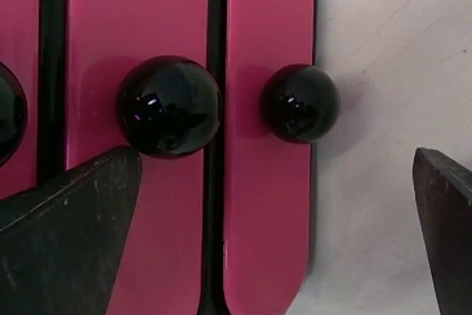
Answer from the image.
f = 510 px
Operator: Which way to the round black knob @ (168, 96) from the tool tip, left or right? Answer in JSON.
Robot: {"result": "left"}
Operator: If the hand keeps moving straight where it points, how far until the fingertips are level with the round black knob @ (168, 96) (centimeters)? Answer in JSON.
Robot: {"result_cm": 0.9}
